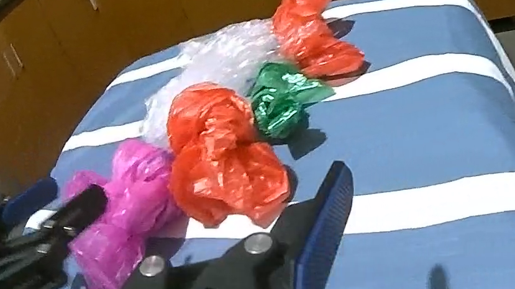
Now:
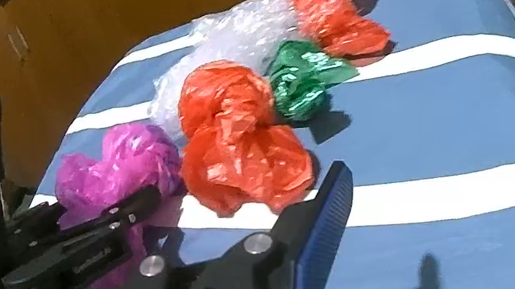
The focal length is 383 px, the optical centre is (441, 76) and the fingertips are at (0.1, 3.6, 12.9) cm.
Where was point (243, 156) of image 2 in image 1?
[225, 171]
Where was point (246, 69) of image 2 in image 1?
[229, 90]
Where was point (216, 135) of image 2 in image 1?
[201, 152]
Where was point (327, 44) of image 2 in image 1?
[304, 66]
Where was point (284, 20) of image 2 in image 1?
[264, 44]
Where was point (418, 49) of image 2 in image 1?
[390, 69]
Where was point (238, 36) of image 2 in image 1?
[222, 59]
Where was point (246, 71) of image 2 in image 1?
[229, 92]
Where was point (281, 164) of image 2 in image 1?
[260, 178]
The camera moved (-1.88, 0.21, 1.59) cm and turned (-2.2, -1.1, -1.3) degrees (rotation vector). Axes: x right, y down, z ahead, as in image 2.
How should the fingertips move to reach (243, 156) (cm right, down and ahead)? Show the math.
Match in image 1: (225, 171)
Lens distortion: too large to triangulate
Depth by eye ≈ 19.8 cm
Right of the camera ≈ -11.5 cm
Down from the camera ≈ 4.7 cm
From the fingertips = (right, down, depth) − fingertips = (-11.5, 4.7, 19.8) − (0.1, 3.6, 12.9) = (-11.6, 1.1, 6.9) cm
Between the fingers? no
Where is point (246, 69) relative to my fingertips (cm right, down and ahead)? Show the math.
Match in image 1: (229, 90)
Lens distortion: too large to triangulate
Depth by eye ≈ 24.4 cm
Right of the camera ≈ -13.7 cm
Down from the camera ≈ -0.5 cm
From the fingertips = (right, down, depth) − fingertips = (-13.7, -0.5, 24.4) − (0.1, 3.6, 12.9) = (-13.8, -4.1, 11.5) cm
Between the fingers? no
